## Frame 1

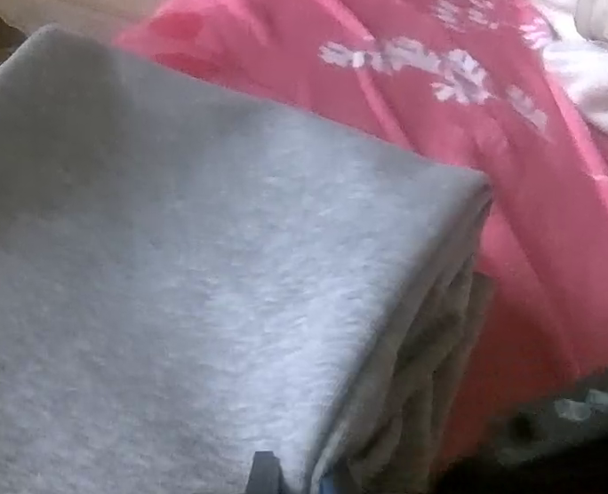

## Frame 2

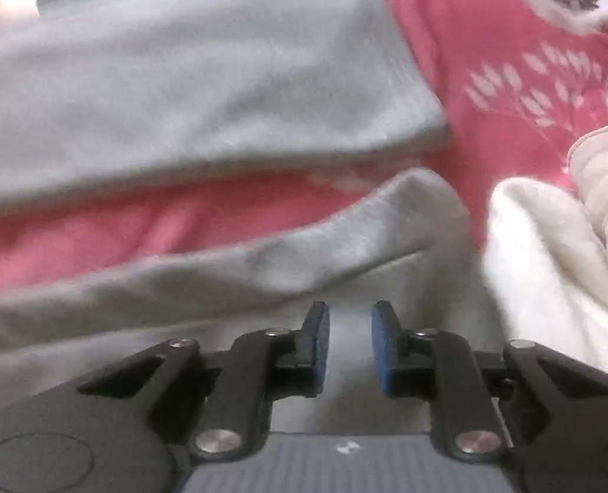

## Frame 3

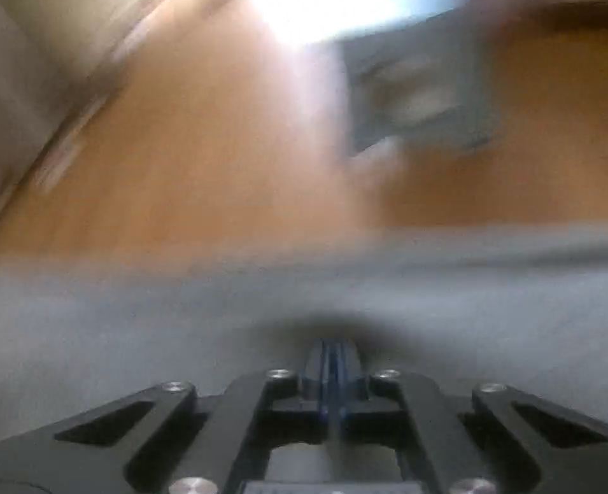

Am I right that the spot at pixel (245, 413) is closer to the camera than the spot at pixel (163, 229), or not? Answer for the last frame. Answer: yes
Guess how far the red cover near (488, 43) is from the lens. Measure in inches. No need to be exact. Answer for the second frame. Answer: Estimated at 9 inches.
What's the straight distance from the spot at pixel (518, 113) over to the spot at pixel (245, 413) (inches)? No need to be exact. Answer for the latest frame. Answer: 33 inches or so.
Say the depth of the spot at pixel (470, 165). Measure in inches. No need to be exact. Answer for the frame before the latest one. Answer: It's about 8 inches away.
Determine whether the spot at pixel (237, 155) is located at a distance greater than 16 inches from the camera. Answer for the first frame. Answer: no
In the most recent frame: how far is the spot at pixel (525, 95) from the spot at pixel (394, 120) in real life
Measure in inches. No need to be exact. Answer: It comes to 11 inches.
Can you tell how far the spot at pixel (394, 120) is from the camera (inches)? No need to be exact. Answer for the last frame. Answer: About 29 inches.
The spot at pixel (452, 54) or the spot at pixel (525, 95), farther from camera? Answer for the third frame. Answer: The spot at pixel (525, 95) is farther.
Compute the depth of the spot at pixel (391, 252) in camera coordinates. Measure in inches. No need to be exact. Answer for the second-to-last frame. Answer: 7 inches, roughly.
